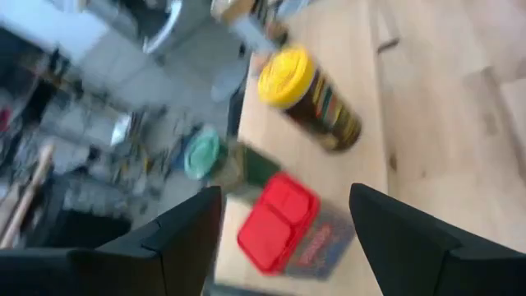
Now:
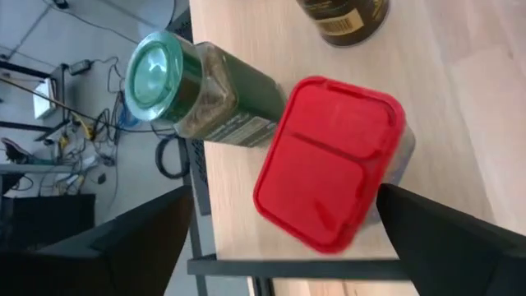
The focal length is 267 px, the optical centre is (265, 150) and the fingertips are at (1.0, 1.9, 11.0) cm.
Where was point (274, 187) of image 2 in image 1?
[249, 232]
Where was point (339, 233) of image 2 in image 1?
[272, 263]
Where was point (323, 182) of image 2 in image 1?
[272, 233]
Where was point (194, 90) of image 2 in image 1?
[221, 166]
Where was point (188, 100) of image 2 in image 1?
[217, 171]
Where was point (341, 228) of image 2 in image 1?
[274, 261]
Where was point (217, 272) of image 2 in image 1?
[216, 289]
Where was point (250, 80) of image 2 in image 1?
[260, 164]
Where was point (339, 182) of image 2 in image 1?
[279, 235]
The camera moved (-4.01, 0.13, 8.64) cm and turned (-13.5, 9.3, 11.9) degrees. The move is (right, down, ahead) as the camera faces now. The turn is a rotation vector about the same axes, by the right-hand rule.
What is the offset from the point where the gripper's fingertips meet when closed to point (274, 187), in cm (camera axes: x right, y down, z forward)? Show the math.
Same point in image 1: (249, 232)
Lens distortion: small
Without the rotation = (249, 232) rotated by (13.5, -9.3, -11.9) degrees = (217, 174)
Shift in x = 217 − 274 = -57 px
Pixels from centre = 217 − 265 = -48 px
Depth = (focal length × move right − pixels from centre × move ahead) / shift = (267 × (-4.01) − (-48) × 8.64) / (-57) = (-1070.67 − (-414.72)) / (-57) = -655.95 / (-57) = 11.5 cm
Right of the camera = (x − centre x) × depth / focal length = (274 − 265) × 11.5 / 267 = 0.4 cm
Down from the camera = (y − centre y) × depth / focal length = (187 − 150) × 11.5 / 267 = 1.6 cm
Offset = (right, down, depth) − fingertips = (0.4, 1.6, 11.5) − (1.0, 1.9, 11.0) = (-0.6, -0.3, 0.5) cm
Between the fingers? maybe
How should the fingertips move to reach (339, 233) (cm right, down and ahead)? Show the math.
Same point in image 1: (272, 263)
Lens distortion: small
Without the rotation = (272, 263) rotated by (13.5, -9.3, -11.9) degrees = (245, 196)
Shift in x = 245 − 339 = -94 px
Pixels from centre = 245 − 265 = -20 px
Depth = (focal length × move right − pixels from centre × move ahead) / shift = (267 × (-4.01) − (-20) × 8.64) / (-94) = (-1070.67 − (-172.8)) / (-94) = -897.87 / (-94) = 9.6 cm
Right of the camera = (x − centre x) × depth / focal length = (339 − 265) × 9.6 / 267 = 2.7 cm
Down from the camera = (y − centre y) × depth / focal length = (233 − 150) × 9.6 / 267 = 3.0 cm
Offset = (right, down, depth) − fingertips = (2.7, 3.0, 9.6) − (1.0, 1.9, 11.0) = (1.7, 1.1, -1.4) cm
Between the fingers? yes
